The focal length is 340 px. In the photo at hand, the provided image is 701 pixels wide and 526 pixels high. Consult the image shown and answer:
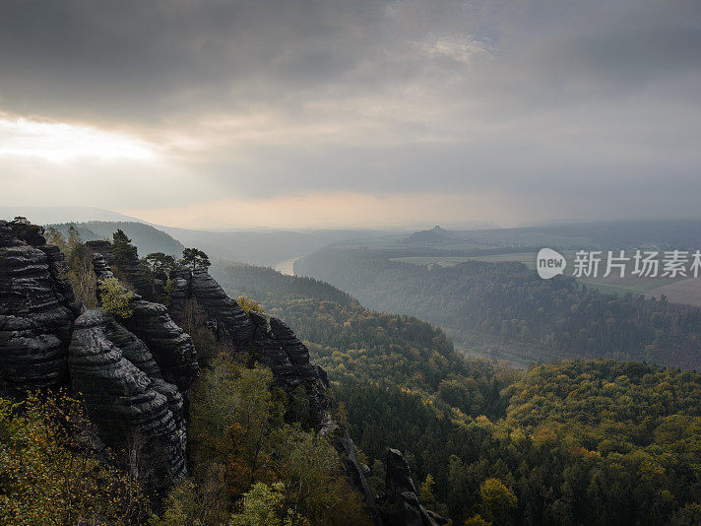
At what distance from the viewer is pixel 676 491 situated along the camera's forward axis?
241ft

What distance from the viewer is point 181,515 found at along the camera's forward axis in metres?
21.1

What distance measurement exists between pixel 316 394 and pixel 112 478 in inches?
1517

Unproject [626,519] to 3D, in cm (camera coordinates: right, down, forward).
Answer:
(5661, 5254, 6742)

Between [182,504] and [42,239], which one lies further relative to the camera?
[42,239]

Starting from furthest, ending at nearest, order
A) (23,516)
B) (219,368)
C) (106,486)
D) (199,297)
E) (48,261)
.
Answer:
(199,297)
(219,368)
(48,261)
(106,486)
(23,516)

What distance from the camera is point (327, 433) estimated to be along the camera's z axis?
4933 cm

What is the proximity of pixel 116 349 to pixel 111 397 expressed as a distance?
12.9ft

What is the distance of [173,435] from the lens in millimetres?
27796

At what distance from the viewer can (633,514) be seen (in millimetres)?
68279

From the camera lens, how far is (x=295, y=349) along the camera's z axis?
57357mm

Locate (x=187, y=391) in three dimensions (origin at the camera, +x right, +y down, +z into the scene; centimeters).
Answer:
(-1661, 1321, 3532)

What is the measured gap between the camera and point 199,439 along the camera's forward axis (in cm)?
3242

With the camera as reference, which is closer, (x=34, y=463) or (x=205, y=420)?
(x=34, y=463)

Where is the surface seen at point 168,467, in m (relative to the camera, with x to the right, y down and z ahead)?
(-14.02, 15.87, 26.77)

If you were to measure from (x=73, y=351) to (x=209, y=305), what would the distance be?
928 inches

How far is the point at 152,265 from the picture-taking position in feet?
178

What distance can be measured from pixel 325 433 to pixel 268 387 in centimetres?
1054

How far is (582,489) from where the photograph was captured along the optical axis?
72492 mm

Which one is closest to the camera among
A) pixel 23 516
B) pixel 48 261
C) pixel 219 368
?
pixel 23 516

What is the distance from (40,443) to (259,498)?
13499mm

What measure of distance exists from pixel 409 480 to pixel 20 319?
49.6 metres

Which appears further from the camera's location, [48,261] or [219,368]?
[219,368]
